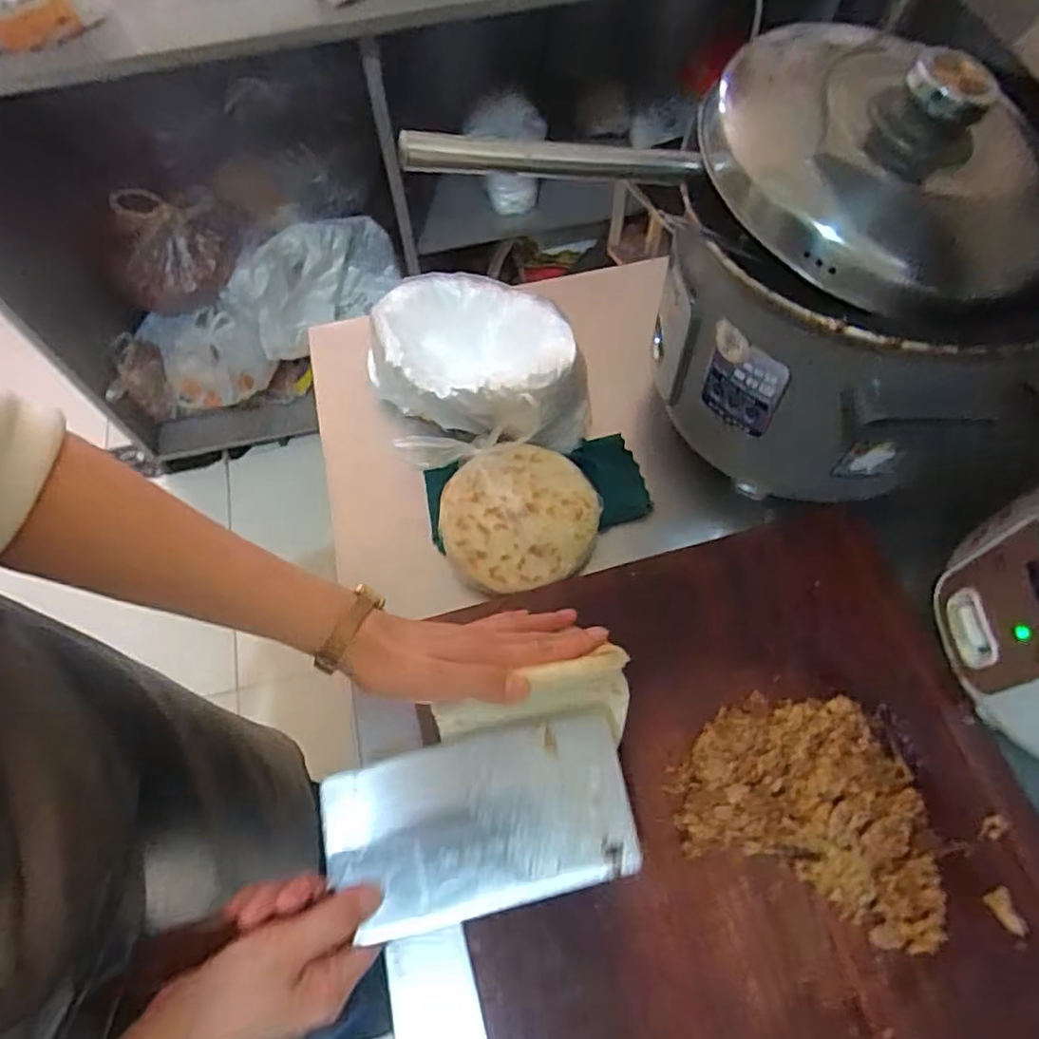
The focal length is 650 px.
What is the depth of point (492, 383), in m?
0.522
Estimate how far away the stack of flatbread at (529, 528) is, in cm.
53.3
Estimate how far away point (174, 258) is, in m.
1.264
